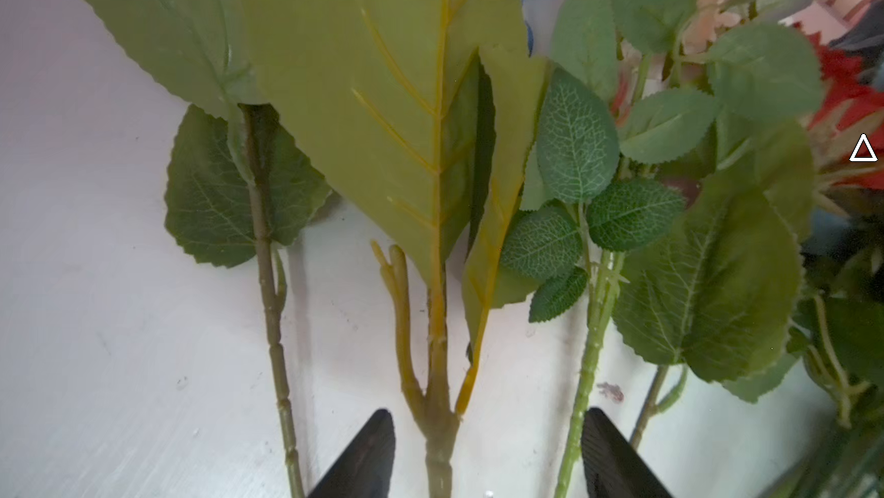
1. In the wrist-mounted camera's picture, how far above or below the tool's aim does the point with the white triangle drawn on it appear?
up: 5.7 centimetres
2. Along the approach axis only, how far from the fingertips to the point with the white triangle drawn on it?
7.1 centimetres
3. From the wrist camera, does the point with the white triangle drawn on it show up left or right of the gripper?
right
